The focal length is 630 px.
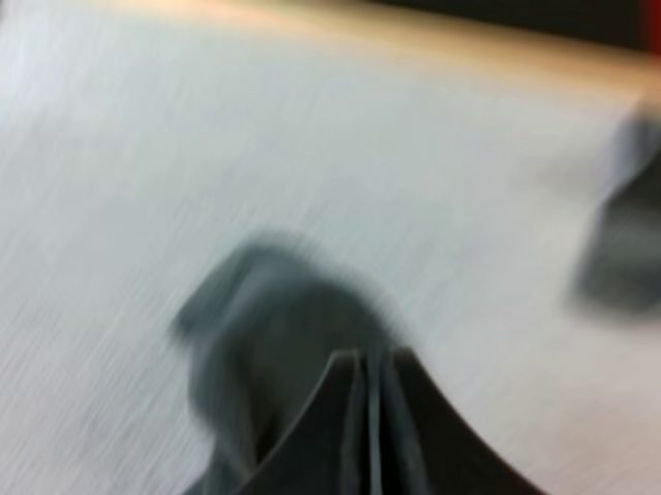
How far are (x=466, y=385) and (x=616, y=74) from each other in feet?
0.912

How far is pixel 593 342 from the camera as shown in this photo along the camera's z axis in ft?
1.294

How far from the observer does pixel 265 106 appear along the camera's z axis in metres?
0.525

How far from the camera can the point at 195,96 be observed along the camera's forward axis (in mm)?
542

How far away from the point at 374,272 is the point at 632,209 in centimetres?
18.2

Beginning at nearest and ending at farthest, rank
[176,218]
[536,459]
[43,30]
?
[536,459]
[176,218]
[43,30]

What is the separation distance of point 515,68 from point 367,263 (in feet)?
0.687

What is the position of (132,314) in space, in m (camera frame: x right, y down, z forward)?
(-0.144, 0.040, 0.444)

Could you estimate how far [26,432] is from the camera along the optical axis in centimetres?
40.7

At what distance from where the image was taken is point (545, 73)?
501mm

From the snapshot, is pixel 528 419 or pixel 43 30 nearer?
pixel 528 419

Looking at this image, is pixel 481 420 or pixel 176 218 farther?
pixel 176 218

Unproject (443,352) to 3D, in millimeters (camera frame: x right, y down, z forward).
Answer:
(68, 61, 403)

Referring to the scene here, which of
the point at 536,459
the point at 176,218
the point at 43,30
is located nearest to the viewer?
the point at 536,459

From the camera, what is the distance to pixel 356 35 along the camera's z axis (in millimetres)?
552

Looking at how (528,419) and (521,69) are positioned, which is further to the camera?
(521,69)

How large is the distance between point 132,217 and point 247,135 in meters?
0.112

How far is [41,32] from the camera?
0.612 meters

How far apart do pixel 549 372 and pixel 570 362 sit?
0.015m

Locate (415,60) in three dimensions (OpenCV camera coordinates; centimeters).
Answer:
(6.5, -16.5, 52.8)

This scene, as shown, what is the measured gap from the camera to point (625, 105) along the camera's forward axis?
18.71 inches

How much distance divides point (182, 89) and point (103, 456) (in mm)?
311

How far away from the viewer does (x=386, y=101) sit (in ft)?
1.674
